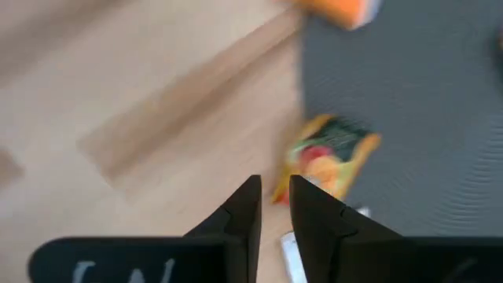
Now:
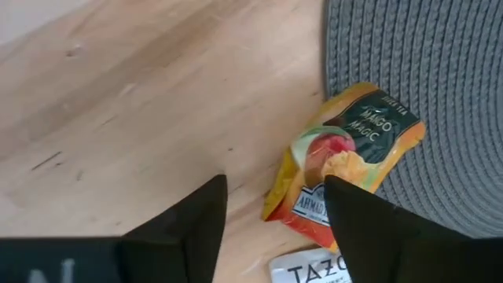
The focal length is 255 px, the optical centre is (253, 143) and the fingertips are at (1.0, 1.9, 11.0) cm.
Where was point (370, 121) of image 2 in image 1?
[335, 136]
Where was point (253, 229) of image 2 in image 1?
[267, 212]
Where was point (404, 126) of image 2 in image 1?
[361, 136]
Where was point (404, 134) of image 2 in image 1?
[363, 141]
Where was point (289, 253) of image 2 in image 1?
[292, 231]
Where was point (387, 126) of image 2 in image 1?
[347, 138]
